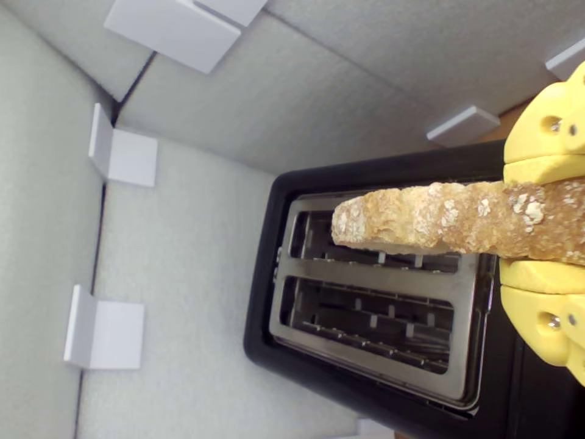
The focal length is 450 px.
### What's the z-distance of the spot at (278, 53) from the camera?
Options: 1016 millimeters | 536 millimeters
536 millimeters

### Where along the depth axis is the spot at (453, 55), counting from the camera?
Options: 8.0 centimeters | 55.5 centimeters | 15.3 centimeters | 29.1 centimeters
55.5 centimeters

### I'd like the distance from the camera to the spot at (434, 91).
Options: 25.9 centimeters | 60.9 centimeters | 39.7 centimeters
60.9 centimeters

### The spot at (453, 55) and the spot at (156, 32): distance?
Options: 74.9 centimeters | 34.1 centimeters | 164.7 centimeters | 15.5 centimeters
34.1 centimeters

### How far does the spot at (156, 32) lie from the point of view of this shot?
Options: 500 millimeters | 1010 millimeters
500 millimeters

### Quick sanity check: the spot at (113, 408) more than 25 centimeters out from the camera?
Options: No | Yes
Yes

